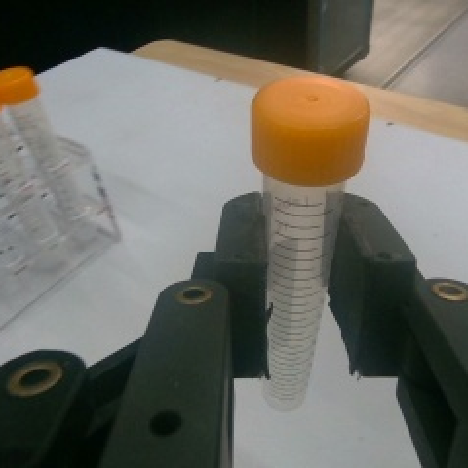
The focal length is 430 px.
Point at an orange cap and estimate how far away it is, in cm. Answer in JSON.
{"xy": [311, 110], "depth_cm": 6.4}
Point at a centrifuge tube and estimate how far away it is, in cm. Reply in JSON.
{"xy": [12, 82], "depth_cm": 20.6}
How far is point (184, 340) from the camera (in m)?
0.062
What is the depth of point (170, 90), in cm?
45.6
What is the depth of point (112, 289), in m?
0.265
